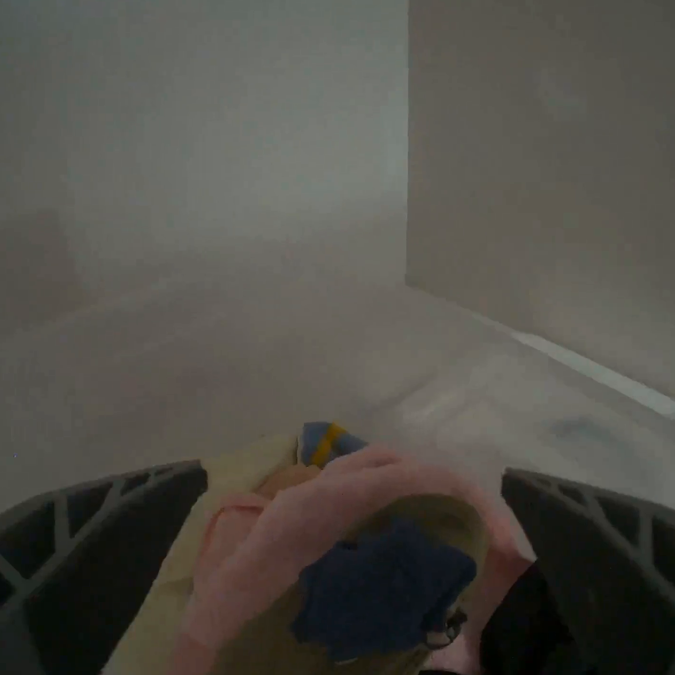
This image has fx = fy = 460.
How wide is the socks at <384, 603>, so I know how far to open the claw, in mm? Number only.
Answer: 72
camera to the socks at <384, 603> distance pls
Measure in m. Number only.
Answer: 0.215
